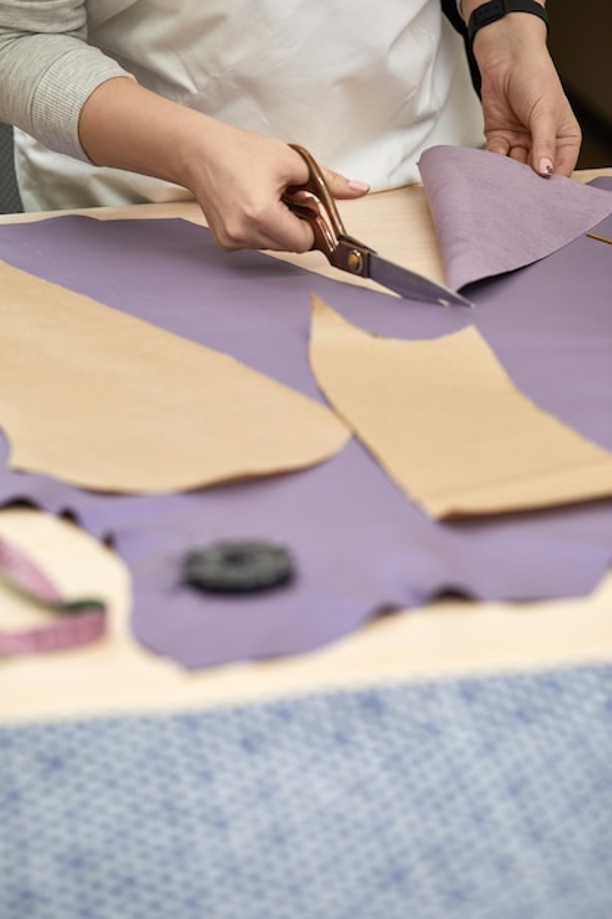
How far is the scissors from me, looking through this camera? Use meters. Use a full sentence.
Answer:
The scissors appears at a camera distance of 1.62 metres.
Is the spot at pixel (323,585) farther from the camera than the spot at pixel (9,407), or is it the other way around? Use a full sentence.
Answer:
Of the spot at pixel (323,585) and the spot at pixel (9,407), the one with the larger depth is the spot at pixel (9,407).
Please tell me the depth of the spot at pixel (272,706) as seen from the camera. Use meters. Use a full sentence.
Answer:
Along the camera's viewing axis, the spot at pixel (272,706) is 1.16 metres out.
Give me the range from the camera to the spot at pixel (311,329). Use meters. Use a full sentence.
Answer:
From where the picture was taken, the spot at pixel (311,329) is about 1.53 metres away.
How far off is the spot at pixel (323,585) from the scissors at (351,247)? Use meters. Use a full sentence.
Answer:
The real-world distance between the scissors at (351,247) and the spot at pixel (323,585) is approximately 0.49 metres.
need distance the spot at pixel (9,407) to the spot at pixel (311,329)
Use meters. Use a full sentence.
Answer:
The distance from the spot at pixel (9,407) to the spot at pixel (311,329) is 0.27 metres.
